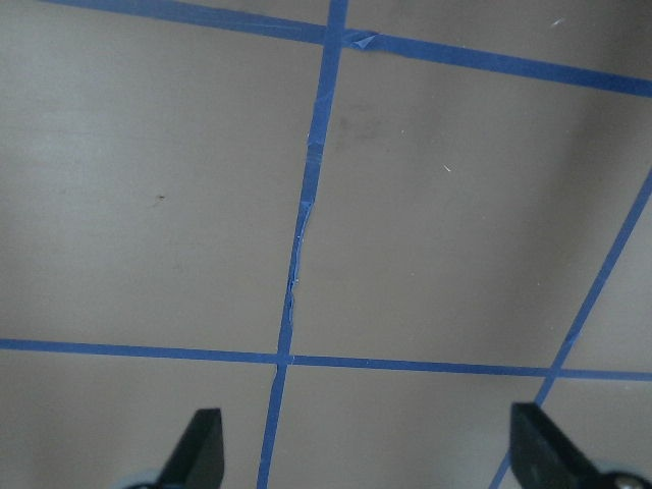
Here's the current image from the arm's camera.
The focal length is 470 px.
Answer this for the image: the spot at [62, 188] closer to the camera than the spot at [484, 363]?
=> yes
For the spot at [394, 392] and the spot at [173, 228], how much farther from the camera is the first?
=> 3.7in
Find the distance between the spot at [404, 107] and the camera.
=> 11.2in
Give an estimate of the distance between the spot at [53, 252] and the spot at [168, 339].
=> 3.9in
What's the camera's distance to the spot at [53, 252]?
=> 12.1in
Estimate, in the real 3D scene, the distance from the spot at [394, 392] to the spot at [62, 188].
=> 11.6in
